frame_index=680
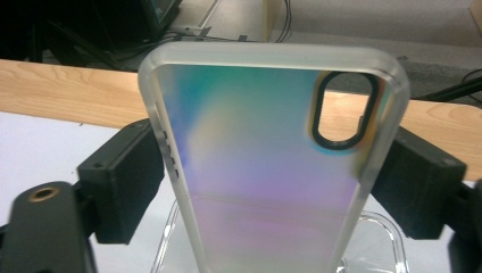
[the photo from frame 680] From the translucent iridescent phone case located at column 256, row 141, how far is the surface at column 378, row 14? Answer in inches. The distance separating the translucent iridescent phone case located at column 256, row 141 and the surface at column 378, row 14 is roughly 76.3 inches.
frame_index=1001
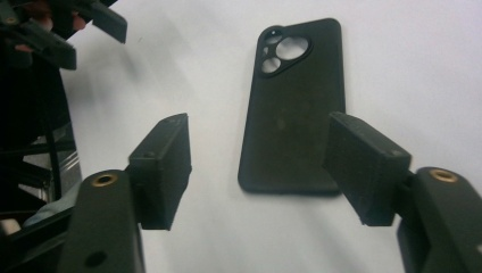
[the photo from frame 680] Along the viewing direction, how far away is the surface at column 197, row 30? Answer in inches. The surface at column 197, row 30 sits 63.5 inches from the camera.
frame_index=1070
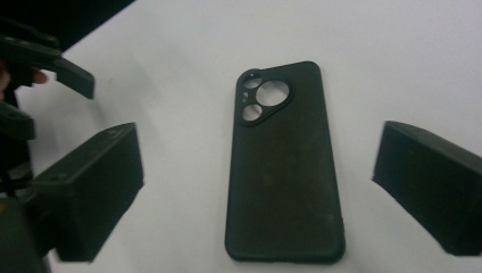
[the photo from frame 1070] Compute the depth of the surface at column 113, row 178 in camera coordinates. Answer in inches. The surface at column 113, row 178 lies at roughly 2.8 inches from the camera.
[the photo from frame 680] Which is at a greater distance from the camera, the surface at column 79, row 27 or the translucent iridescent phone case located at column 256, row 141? When the surface at column 79, row 27 and the translucent iridescent phone case located at column 256, row 141 are compared by camera distance, the farther is the surface at column 79, row 27.
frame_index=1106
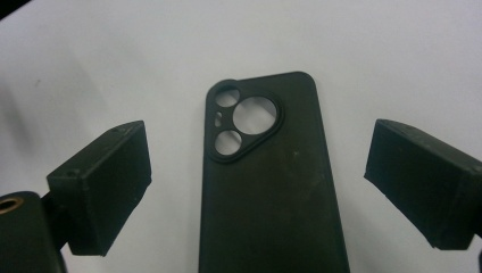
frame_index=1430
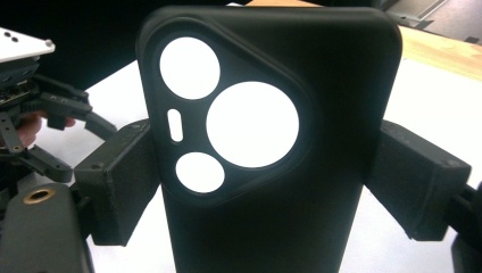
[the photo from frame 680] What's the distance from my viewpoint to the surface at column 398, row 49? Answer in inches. Measured from the camera, the surface at column 398, row 49 is 54.7 inches away.
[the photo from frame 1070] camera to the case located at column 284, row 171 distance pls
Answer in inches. The estimated depth of the case located at column 284, row 171 from the camera is 7.0 inches.
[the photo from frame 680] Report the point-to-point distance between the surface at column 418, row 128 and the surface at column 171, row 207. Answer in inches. Between the surface at column 418, row 128 and the surface at column 171, row 207, the distance is 9.5 inches.
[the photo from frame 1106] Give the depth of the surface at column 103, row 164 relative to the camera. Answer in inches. Looking through the camera, the surface at column 103, row 164 is about 2.6 inches away.
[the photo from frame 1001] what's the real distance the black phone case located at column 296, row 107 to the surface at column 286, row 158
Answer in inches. The actual distance between the black phone case located at column 296, row 107 and the surface at column 286, row 158 is close to 1.7 inches.
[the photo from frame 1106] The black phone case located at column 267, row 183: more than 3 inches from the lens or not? yes
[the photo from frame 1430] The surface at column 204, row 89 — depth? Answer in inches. The camera depth at the surface at column 204, row 89 is 2.9 inches.
